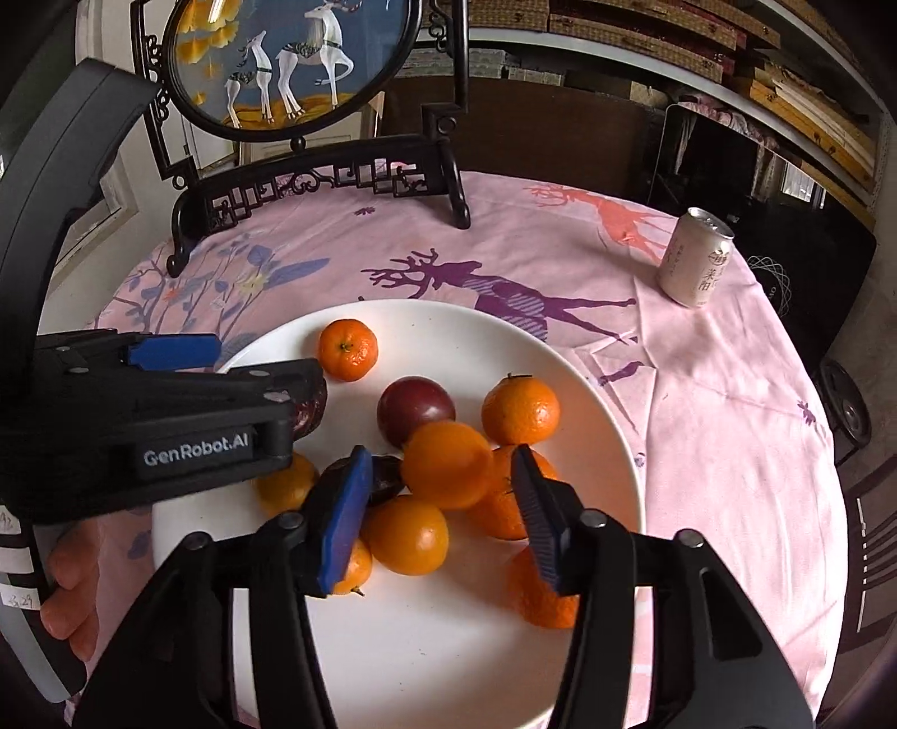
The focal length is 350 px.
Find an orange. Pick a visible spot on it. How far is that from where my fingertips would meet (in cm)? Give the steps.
Where the fingertips would meet: pixel (447, 461), depth ≈ 12.9 cm
Orange: pixel (447, 466), depth ≈ 13.3 cm
Forward = object depth - fingertip depth = 13.3 - 12.9 = 0.4 cm
Right of the fingertips ≈ 0.0 cm
Down from the fingertips ≈ 0.3 cm
Total distance = sqrt(forward^2 + right^2 + down^2) = sqrt(0.4^2 + 0.0^2 + 0.3^2) = 0.5 cm
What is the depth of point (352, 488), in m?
0.092
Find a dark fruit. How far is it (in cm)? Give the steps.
Position in the image: (409, 403)
Opposite edges: (378, 424), (444, 389)
Size in the image = sqrt((444 - 378)^2 + (424 - 389)^2) = 75 px
Actual size ≈ 3.8 cm
Distance from the camera = focal length * actual size / size in the image = 350 * 3.8 / 75 = 17.7 cm
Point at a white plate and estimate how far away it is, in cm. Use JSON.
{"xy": [431, 651], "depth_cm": 11.9}
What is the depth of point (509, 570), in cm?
13.2
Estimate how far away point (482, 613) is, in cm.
13.2
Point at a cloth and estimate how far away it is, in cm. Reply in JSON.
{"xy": [711, 396], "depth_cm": 20.4}
